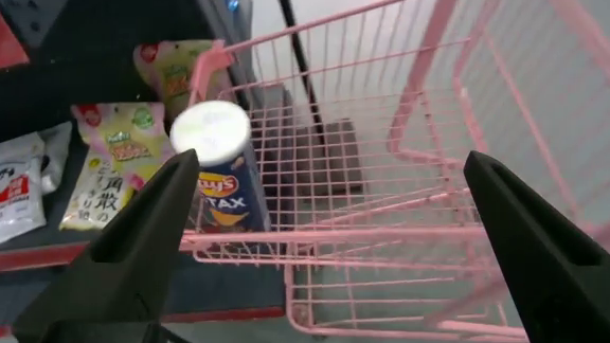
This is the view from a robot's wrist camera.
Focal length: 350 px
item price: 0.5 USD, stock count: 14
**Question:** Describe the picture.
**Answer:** A gripper's dark fingers frame a pink wire rack holding a blue canister with a white lid, with several snack-like packets on a dark surface to the left.

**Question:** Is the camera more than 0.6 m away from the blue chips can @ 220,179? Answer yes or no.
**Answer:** no

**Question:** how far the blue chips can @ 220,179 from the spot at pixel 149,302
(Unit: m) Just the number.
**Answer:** 0.24

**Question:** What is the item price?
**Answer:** The item price is 0.5 USD.

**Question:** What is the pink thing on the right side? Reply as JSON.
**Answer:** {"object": "wire rack"}

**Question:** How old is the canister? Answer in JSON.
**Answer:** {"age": null, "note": "can't tell from the photo"}

